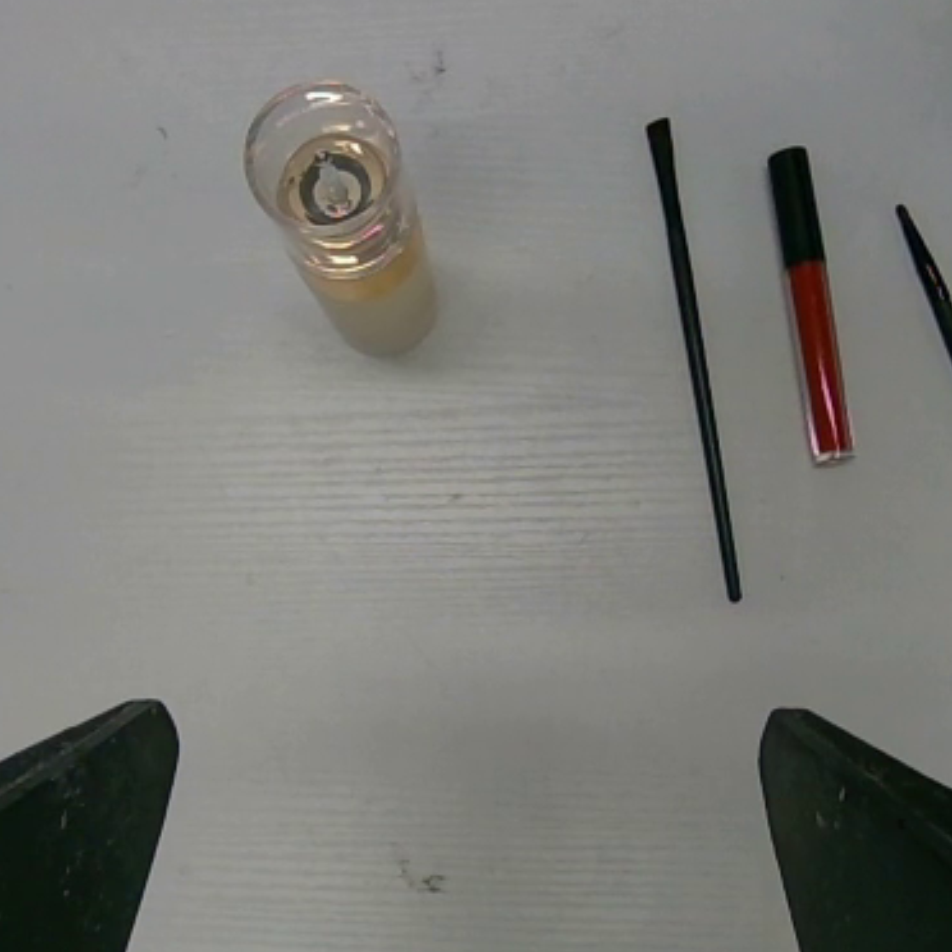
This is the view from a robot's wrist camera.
How deep is the thin black stick at column 932, row 280 relative to the fingertips, in the gripper's pointing direction?
Answer:
Approx. 21.6 centimeters.
Relative to my fingertips, how far to the side is the thin black stick at column 932, row 280?
Answer:
Right 14.8 centimeters.
